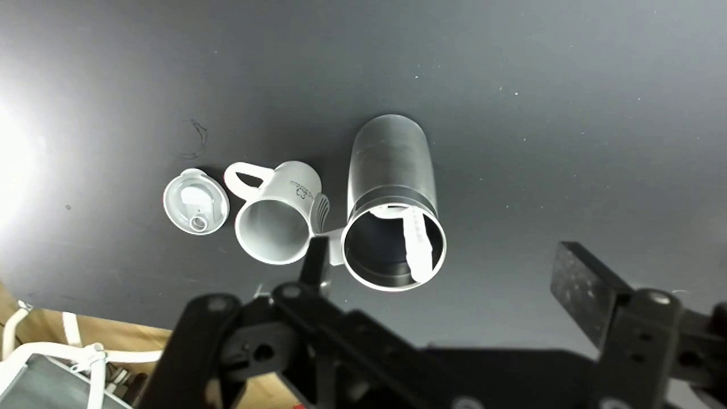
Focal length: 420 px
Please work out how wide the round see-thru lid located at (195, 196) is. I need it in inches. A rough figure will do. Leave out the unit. 3
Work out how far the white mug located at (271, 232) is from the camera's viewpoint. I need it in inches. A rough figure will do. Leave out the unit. 20
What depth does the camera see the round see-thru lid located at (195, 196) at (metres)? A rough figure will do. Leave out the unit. 0.56
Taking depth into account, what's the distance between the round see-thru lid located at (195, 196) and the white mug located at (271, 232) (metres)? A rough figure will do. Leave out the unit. 0.14
